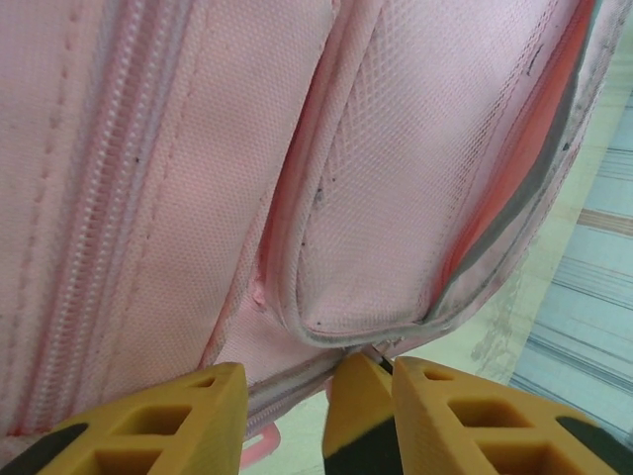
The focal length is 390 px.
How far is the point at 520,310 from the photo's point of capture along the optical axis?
1.700 feet

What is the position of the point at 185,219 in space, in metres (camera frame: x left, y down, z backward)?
(0.023, -0.003, -0.068)

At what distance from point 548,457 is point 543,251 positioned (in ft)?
1.73

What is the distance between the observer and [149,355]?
3.00 inches

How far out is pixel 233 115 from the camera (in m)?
0.07

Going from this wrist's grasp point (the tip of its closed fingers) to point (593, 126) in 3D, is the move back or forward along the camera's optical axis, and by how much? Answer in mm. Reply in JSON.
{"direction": "forward", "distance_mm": 403}

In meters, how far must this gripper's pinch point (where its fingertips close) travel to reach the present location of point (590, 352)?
0.67

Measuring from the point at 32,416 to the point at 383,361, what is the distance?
4.66 inches

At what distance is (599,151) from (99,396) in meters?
0.69

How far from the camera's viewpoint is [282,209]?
3.38 inches

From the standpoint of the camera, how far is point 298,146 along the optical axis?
81mm

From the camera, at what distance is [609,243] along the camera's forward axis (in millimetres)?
601

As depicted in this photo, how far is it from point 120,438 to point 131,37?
0.06 meters

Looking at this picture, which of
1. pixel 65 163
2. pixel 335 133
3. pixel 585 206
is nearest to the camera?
pixel 65 163

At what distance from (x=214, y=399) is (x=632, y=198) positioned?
2.425ft

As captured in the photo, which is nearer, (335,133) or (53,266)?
(53,266)

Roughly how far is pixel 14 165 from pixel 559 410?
0.307ft

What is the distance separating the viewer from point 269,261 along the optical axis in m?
0.09

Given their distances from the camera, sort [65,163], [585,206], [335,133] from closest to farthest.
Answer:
[65,163] < [335,133] < [585,206]

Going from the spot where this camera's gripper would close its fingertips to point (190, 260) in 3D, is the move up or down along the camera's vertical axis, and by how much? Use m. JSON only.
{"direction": "up", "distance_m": 0.029}

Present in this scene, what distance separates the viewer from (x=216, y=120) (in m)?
0.06

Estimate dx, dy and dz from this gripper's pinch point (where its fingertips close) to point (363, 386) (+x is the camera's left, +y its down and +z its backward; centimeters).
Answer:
(-1.8, 2.1, -4.8)

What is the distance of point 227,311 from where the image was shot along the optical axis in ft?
0.28

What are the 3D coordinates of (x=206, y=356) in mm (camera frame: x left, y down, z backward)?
(24, 28, -88)

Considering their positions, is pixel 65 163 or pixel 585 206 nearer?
pixel 65 163

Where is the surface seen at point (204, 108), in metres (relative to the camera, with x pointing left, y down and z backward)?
(0.017, -0.020, -0.062)
